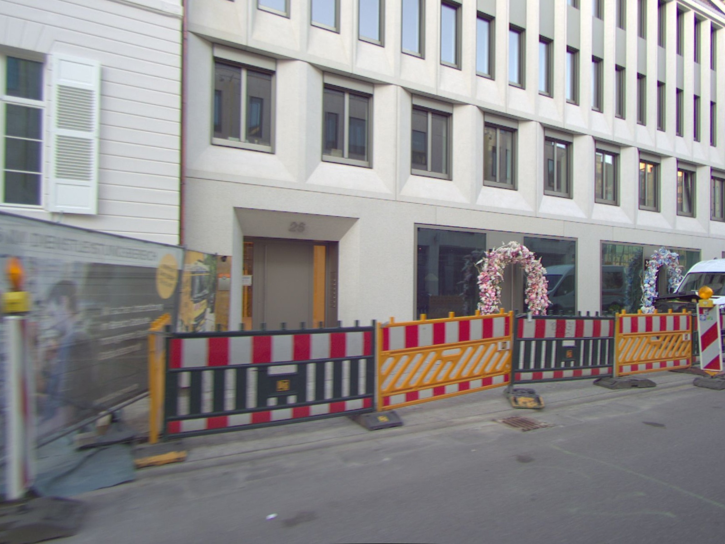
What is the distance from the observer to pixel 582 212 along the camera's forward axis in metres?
15.2

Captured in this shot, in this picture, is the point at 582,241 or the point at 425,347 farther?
the point at 582,241

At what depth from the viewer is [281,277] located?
11923mm

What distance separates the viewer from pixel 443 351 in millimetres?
5400

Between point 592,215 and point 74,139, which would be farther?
point 592,215

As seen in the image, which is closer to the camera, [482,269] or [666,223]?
[482,269]

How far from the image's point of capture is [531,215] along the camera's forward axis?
1412 centimetres

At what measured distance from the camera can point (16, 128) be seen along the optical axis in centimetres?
837

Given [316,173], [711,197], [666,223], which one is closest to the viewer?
[316,173]

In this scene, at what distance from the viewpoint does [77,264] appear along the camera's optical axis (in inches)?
168

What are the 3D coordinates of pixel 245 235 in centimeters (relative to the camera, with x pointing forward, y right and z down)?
(1150, -293, -90)

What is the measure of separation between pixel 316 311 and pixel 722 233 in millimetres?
22306

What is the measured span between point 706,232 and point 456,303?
19.2m

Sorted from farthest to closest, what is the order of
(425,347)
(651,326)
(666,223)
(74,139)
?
(666,223)
(74,139)
(651,326)
(425,347)

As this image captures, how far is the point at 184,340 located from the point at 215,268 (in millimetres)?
5877

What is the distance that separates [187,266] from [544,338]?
5.48 metres

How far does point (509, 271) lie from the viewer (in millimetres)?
13886

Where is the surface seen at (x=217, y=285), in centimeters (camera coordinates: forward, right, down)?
(973, -308, 28)

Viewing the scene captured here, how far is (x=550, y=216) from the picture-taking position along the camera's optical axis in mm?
14479

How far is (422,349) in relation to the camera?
17.3 feet

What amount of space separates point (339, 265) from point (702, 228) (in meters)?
16.9

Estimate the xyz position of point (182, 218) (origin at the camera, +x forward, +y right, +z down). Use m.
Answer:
(9.68, -3.78, -1.09)

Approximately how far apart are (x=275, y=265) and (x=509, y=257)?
6.78 m
